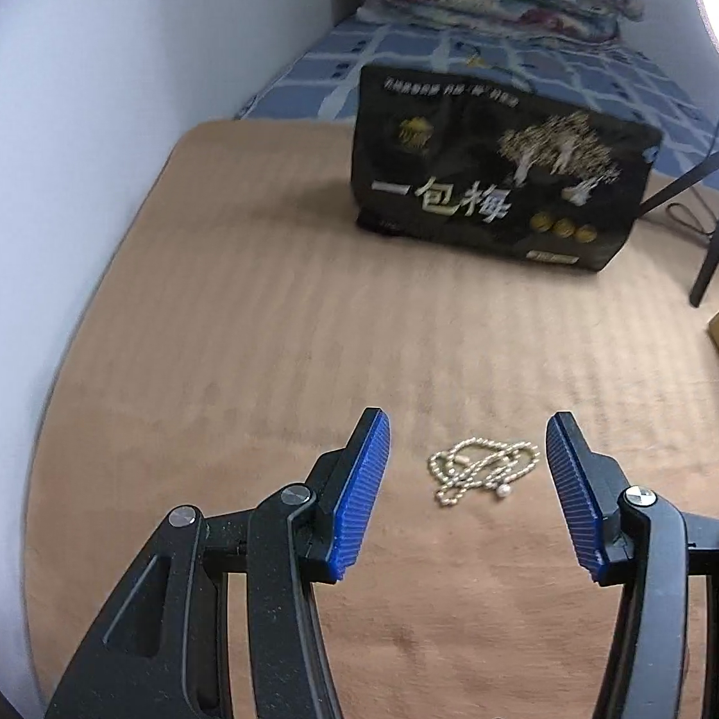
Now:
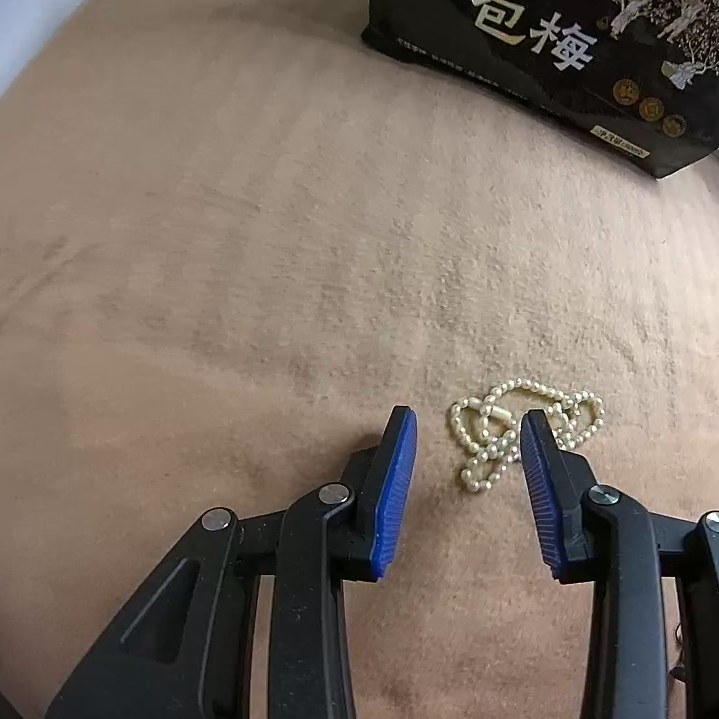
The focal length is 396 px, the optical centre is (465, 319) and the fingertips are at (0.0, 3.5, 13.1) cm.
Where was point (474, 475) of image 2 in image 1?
[446, 495]
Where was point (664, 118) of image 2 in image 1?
[576, 232]
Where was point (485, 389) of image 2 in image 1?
[450, 446]
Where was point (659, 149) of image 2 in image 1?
[585, 251]
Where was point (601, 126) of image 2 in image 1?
[534, 249]
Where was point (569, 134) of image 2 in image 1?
[512, 263]
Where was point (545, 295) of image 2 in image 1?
[490, 384]
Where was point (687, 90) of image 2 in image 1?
[588, 203]
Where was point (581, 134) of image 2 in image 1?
[521, 260]
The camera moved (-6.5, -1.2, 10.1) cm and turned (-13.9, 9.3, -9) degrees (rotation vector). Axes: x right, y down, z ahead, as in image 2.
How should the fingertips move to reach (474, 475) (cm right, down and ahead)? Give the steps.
In image 1: (446, 495)
Lens distortion: small
Corrected for the turn = (446, 495) rotated by (13.9, -9.3, 9) degrees = (365, 383)
Shift in x = 365 - 474 = -109 px
Pixels from centre = 365 - 465 = -100 px
Depth = (focal length × move right - pixels from centre × move ahead) / shift = (396 × (-6.5) - (-100) × 10.1) / (-109) = (-2574 - (-1010)) / (-109) = -1564 / (-109) = 14.3 cm
Right of the camera ≈ 0.3 cm
Down from the camera ≈ 5.9 cm
Offset = (right, down, depth) - fingertips = (0.3, 5.9, 14.3) - (0.0, 3.5, 13.1) = (0.3, 2.4, 1.2) cm
Between the fingers? no
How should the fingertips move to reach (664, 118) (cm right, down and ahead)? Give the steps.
In image 1: (576, 232)
Lens distortion: too large to triangulate
Depth ≈ 20.4 cm
Right of the camera ≈ 12.6 cm
Down from the camera ≈ -12.7 cm
Offset = (right, down, depth) - fingertips = (12.6, -12.7, 20.4) - (0.0, 3.5, 13.1) = (12.6, -16.2, 7.3) cm
Between the fingers? no
